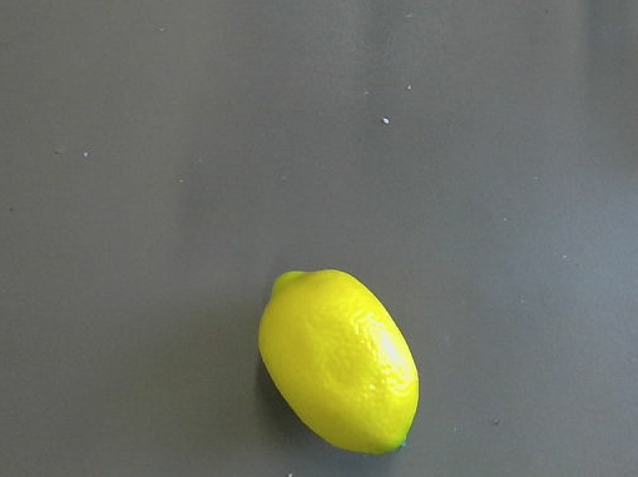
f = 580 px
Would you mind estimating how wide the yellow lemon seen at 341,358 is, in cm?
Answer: 5.9 centimeters
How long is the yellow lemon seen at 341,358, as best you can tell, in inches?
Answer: 3.7 inches
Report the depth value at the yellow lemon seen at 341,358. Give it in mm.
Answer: 244 millimeters
